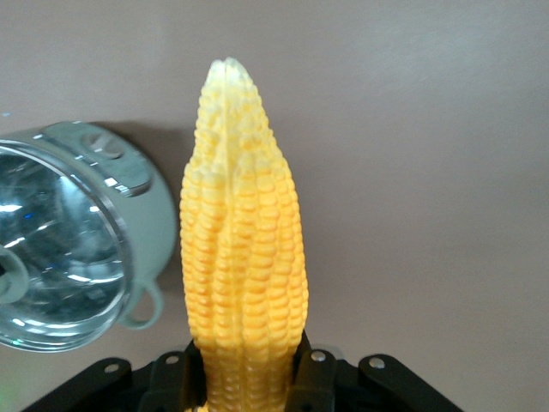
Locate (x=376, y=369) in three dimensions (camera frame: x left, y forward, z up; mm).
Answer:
(-32, 106, -52)

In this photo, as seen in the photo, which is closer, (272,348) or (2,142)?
(272,348)

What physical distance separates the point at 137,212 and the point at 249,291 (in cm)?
28.6

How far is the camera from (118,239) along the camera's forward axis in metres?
0.340

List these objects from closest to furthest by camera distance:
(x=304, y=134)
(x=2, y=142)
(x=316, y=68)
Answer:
(x=2, y=142) < (x=316, y=68) < (x=304, y=134)

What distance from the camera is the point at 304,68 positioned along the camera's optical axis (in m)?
0.387

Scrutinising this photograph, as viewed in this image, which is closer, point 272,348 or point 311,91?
point 272,348

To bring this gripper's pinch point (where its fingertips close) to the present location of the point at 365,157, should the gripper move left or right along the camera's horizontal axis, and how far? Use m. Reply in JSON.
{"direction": "right", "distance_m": 0.122}

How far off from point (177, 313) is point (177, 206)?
7.32 inches

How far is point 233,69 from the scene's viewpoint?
10.4 cm

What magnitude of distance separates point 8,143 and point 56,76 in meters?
0.154

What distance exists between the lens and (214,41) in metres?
0.387

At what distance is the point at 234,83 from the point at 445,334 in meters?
0.517

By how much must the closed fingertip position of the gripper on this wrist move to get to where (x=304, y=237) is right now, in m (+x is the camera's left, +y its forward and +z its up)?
(-0.049, 0.294, 0.019)

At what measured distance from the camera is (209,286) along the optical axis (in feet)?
0.364

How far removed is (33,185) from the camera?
0.391 metres

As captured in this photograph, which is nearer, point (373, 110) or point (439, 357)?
point (373, 110)

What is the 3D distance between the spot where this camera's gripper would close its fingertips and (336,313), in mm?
359

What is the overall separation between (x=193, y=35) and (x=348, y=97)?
197 millimetres

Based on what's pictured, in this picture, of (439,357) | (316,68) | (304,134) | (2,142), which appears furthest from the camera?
(439,357)

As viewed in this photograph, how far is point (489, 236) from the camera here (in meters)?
0.430

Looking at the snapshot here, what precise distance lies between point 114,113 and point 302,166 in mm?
253

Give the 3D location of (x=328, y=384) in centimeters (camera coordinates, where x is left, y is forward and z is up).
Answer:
(-1.5, 9.6, -5.2)

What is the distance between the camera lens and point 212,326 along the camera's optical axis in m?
0.115

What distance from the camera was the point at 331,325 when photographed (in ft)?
1.649

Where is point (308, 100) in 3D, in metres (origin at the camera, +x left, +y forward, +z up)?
(-0.038, 0.398, 0.128)

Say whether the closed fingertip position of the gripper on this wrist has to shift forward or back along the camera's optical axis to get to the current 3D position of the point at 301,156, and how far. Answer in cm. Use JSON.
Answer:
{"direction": "forward", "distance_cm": 25.8}
